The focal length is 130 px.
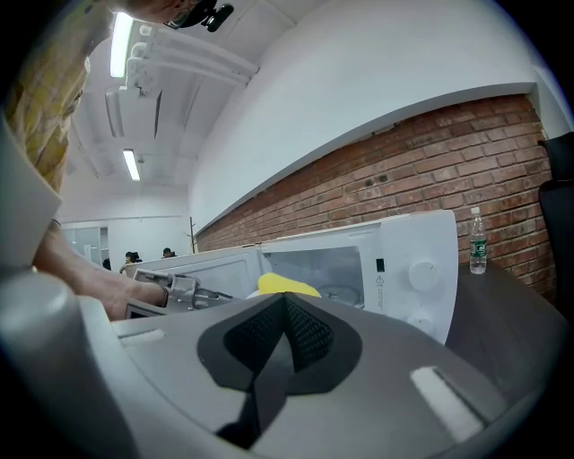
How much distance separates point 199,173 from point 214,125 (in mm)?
1038

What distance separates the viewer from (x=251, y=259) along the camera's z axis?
38.2 cm

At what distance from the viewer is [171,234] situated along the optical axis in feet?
10.629

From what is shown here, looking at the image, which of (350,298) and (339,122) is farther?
(339,122)

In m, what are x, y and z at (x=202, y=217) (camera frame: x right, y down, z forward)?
(-1.617, -0.185, 2.320)

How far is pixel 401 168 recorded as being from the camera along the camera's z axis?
479mm

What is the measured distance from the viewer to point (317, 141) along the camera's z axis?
2.027ft

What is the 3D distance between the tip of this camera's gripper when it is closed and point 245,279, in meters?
0.299

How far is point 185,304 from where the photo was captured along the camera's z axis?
0.119 meters

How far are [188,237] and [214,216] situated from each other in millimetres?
2727

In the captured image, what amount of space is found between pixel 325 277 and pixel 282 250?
0.322 metres

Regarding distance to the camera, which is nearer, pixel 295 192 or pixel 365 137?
pixel 365 137

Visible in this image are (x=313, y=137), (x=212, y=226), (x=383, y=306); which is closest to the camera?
(x=383, y=306)

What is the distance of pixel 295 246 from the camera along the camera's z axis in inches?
12.01

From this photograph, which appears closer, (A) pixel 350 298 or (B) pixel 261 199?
(A) pixel 350 298

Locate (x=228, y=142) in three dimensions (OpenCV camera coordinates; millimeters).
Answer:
(-695, -989, 1367)

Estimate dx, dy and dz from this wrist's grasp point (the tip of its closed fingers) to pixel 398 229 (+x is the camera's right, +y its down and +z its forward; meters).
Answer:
(0.150, -0.051, 0.040)

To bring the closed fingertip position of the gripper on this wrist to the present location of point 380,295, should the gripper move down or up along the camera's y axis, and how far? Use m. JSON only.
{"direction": "down", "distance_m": 0.061}

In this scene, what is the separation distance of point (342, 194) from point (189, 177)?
13.858 ft

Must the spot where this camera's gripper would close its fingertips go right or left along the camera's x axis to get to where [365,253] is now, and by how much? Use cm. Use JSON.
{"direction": "right", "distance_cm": 13.5}

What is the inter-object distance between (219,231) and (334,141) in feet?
6.714

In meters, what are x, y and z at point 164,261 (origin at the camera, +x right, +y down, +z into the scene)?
(-0.279, 0.078, 0.240)

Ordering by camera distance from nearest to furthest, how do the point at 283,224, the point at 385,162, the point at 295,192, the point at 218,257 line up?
the point at 218,257, the point at 385,162, the point at 295,192, the point at 283,224

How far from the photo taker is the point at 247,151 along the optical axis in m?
1.081

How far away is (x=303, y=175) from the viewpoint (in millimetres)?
852

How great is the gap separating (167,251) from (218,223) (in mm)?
2276

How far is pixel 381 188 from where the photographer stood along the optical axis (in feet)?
1.813
